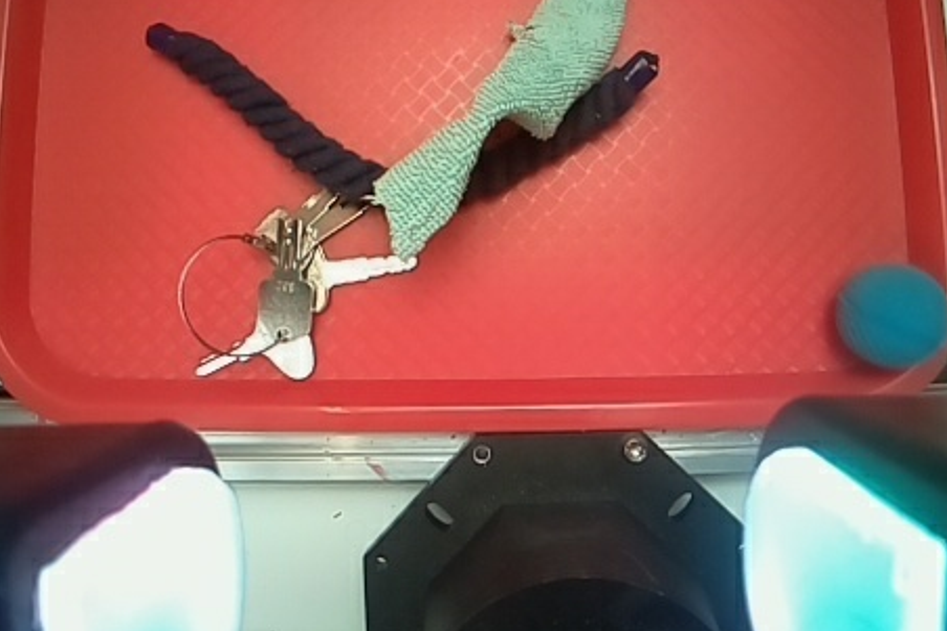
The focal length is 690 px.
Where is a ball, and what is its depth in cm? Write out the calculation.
Location: (893, 315)
Edge pixels: (894, 265), (894, 370)
Span in the image = 370 - 265 = 105 px
True span ~ 4.1 cm
Depth = focal length * true span / span in the image = 690 * 4.1 / 105 = 26.9 cm
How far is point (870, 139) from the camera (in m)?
0.291
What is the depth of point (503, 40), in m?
0.298
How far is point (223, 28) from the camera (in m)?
0.300
